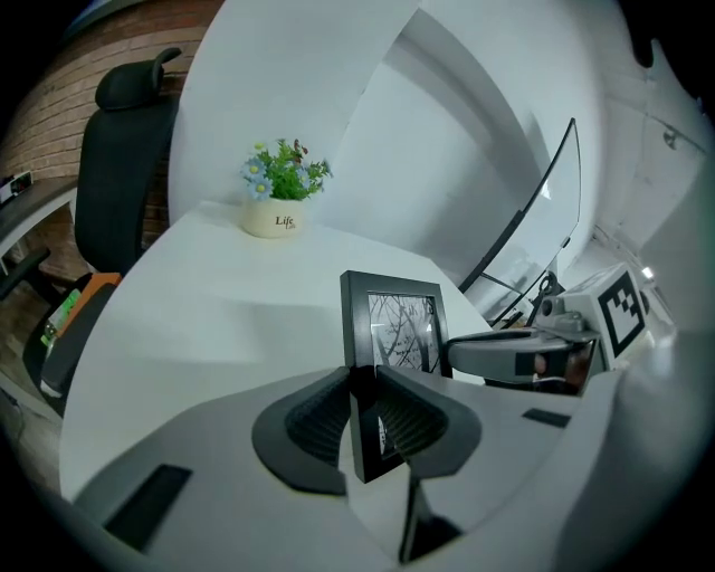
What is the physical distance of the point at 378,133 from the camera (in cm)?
46.9

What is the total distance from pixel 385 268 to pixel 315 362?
307 mm

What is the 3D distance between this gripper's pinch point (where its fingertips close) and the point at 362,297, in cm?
4.6

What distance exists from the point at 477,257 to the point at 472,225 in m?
0.324

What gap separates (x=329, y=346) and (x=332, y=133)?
1.477 feet

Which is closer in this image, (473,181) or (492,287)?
(473,181)

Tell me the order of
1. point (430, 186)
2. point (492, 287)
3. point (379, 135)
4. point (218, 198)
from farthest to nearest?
1. point (492, 287)
2. point (430, 186)
3. point (379, 135)
4. point (218, 198)

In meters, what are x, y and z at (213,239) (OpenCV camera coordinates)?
(-0.248, -0.076, 0.228)

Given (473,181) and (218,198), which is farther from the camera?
(473,181)

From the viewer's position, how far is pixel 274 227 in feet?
0.963

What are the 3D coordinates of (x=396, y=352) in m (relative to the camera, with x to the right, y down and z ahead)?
(0.028, 0.053, 0.124)

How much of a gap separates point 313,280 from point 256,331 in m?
0.125

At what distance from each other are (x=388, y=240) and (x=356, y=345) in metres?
0.738

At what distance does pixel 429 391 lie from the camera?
2.71 inches

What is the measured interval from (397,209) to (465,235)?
0.524m

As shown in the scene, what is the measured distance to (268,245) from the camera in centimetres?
28.4

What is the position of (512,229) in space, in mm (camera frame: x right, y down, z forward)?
(645, -234, 556)

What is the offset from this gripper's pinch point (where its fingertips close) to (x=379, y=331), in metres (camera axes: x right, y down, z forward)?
(0.006, -0.019, 0.012)

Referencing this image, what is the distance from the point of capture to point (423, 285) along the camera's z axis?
5.77 inches

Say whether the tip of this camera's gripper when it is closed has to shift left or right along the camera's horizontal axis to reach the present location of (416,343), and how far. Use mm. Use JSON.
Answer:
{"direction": "right", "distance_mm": 39}

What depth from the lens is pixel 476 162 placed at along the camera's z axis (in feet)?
2.014

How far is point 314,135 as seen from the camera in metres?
0.310

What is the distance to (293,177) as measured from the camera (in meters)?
0.245

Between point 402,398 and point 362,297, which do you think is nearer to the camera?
point 402,398

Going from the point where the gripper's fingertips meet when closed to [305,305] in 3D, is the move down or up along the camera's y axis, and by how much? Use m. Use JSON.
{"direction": "up", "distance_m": 0.025}

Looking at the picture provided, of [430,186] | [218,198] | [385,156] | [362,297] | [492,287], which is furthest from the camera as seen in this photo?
[492,287]

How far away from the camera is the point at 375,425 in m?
0.102
